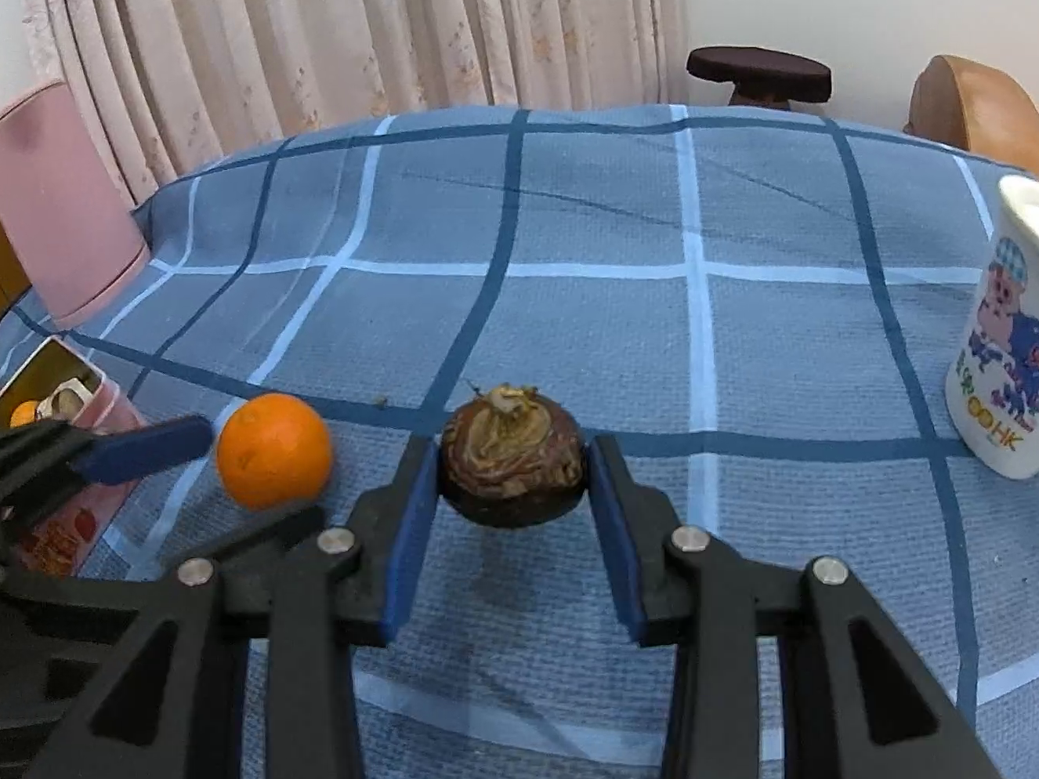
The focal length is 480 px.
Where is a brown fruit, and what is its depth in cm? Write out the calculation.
Position in the image: (512, 455)
Endpoints: (512, 386), (512, 527)
Size in pixels = 527 - 386 = 141 px
Real size ~ 3.5 cm
Depth = focal length * real size / size in pixels = 480 * 3.5 / 141 = 11.9 cm
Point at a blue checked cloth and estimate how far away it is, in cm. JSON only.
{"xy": [743, 292], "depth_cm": 21.1}
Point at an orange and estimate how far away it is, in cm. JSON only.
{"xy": [273, 451], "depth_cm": 14.7}
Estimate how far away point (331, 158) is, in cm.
32.9
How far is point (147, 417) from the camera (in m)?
0.21
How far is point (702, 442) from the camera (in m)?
0.16
